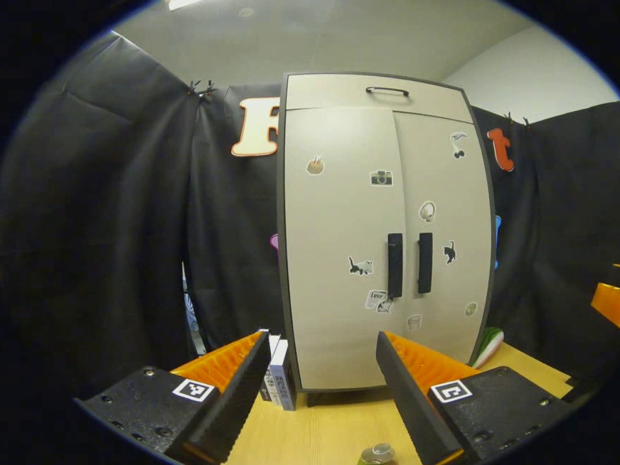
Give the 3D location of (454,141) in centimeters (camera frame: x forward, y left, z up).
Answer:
(42.3, -34.1, 25.2)

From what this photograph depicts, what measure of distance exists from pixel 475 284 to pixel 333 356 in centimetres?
38.8

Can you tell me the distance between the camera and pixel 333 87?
0.462m

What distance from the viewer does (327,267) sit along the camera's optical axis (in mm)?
417

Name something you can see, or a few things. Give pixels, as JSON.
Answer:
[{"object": "pale wooden tabletop", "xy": [313, 439]}]

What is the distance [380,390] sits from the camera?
531mm

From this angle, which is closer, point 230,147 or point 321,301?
point 321,301

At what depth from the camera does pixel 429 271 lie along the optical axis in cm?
37.0

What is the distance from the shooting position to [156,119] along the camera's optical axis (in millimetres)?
532

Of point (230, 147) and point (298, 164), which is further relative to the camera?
point (230, 147)

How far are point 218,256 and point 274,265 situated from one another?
0.214m

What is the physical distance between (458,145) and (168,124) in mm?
887

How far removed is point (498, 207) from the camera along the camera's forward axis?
2.521 feet

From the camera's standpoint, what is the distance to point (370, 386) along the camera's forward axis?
1.434ft

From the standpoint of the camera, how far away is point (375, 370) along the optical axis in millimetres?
431

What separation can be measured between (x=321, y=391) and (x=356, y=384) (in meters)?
0.096

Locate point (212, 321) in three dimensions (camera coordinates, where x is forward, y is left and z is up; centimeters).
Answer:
(75.2, 37.9, -38.2)

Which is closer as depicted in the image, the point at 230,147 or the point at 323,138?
the point at 323,138
